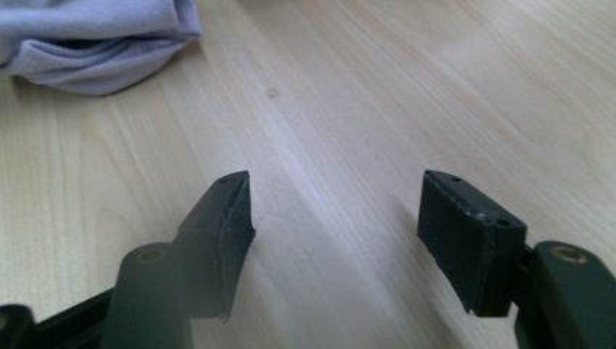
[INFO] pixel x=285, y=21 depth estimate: 17 centimeters
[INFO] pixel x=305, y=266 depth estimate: 11 centimeters
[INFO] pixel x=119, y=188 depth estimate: 12 centimeters
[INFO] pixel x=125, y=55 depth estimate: 13 centimeters
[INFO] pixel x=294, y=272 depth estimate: 11 centimeters
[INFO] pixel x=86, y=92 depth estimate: 14 centimeters
